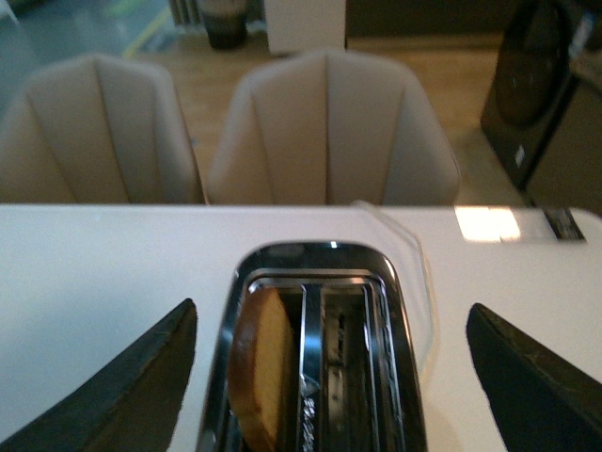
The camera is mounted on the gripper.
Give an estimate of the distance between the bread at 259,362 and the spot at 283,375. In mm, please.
45 millimetres
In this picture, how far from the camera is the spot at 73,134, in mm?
848 millimetres
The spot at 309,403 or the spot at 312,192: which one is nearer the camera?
the spot at 309,403
